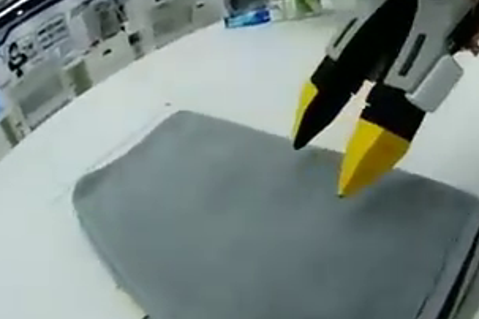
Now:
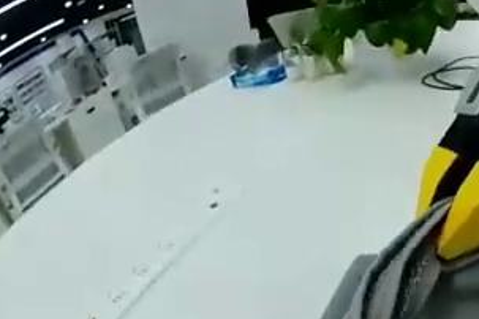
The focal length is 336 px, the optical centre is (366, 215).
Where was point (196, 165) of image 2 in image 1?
[171, 81]
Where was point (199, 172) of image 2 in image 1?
[171, 86]
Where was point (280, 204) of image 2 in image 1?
[213, 100]
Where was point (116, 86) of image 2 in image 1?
[133, 30]
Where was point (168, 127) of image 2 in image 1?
[163, 58]
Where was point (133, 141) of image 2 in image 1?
[133, 70]
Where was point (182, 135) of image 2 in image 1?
[171, 62]
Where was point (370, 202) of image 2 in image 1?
[274, 97]
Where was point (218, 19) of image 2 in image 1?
out of view
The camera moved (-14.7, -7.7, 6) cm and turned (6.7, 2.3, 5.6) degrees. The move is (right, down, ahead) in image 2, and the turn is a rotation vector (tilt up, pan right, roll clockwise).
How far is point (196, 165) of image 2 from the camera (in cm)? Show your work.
In image 1: (171, 81)
Lens distortion: too large to triangulate
Depth by eye ~ 47.2 cm
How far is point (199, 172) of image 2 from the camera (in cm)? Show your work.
In image 1: (171, 86)
Lens distortion: too large to triangulate
Depth by eye ~ 45.0 cm
